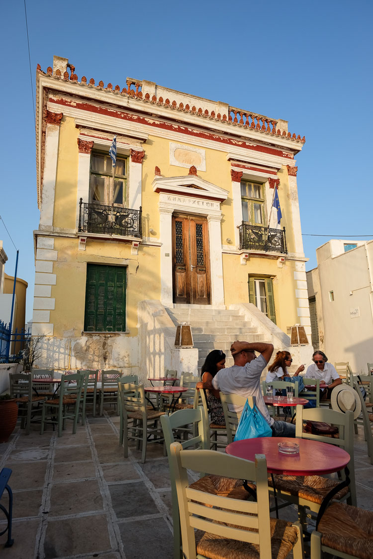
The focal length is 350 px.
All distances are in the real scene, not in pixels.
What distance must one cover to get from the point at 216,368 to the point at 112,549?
238 cm

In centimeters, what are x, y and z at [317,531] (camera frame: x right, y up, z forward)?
(66, -127, 176)

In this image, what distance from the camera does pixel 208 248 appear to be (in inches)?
494

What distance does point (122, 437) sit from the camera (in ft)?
17.4

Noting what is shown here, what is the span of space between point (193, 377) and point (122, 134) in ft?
29.3

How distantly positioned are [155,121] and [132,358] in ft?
27.3

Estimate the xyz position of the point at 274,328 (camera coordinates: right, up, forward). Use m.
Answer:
(2.60, -1.45, 10.36)

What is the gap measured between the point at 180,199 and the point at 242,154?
11.8 ft

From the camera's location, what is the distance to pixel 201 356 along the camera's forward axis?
28.9ft

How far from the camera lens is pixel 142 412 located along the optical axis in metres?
4.73

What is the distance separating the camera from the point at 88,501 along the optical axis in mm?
3230

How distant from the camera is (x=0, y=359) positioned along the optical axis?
26.7 feet

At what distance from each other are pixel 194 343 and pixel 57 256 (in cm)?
481

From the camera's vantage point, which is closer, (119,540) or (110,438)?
(119,540)

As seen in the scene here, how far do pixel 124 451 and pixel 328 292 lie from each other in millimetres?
15139

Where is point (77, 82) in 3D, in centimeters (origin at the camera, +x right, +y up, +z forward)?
(-350, 632, 1125)

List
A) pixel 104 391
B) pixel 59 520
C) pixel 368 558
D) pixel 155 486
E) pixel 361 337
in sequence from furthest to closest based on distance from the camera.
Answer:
1. pixel 361 337
2. pixel 104 391
3. pixel 155 486
4. pixel 59 520
5. pixel 368 558

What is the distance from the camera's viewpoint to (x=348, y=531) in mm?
1801

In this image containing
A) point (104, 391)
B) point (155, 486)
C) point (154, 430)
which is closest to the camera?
point (155, 486)

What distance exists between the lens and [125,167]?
12.3 m

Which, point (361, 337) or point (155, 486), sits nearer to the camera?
point (155, 486)

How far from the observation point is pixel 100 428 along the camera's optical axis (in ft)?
21.1

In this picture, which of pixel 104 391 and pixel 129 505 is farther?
pixel 104 391
